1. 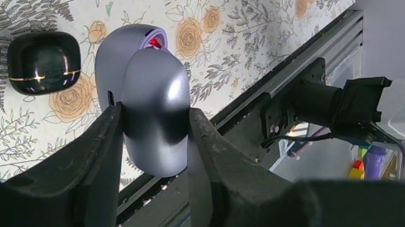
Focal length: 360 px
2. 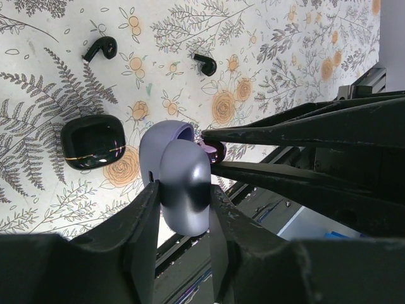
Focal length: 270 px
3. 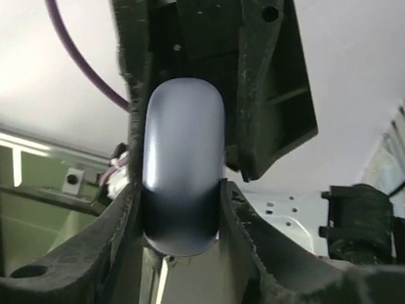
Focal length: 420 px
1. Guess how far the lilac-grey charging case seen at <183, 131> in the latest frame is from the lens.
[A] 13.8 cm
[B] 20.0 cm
A
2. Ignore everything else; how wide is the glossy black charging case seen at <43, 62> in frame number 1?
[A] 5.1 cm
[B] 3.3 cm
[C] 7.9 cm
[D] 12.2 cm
A
